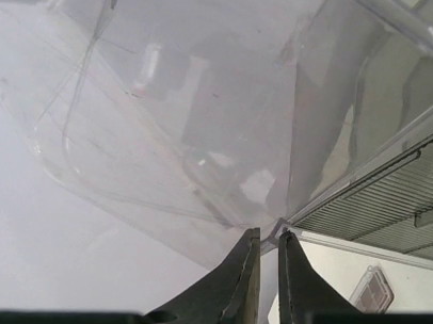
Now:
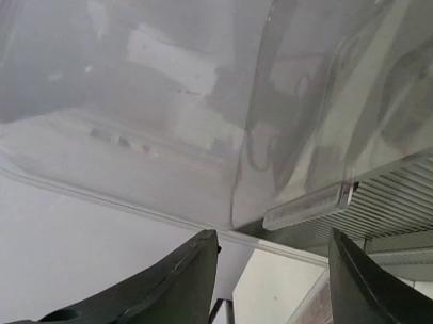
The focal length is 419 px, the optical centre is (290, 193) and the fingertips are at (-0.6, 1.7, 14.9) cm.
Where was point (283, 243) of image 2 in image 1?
[334, 235]
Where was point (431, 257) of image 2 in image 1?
out of view
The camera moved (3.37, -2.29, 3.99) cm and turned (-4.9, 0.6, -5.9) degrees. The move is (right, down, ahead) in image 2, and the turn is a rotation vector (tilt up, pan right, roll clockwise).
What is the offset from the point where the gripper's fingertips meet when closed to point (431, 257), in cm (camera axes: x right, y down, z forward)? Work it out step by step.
Match in image 1: out of view, so can't triangulate
Depth: about 21.4 cm
Right of the camera = (x - centre x) * depth / focal length = (431 - 290) * 21.4 / 419 = 7.2 cm
Down from the camera = (y - centre y) * depth / focal length = (257 - 193) * 21.4 / 419 = 3.3 cm
From the fingertips = (right, down, depth) - fingertips = (7.2, 3.3, 21.4) - (-0.6, 1.7, 14.9) = (7.8, 1.6, 6.5) cm
Would the fingertips close on that exact spot? no
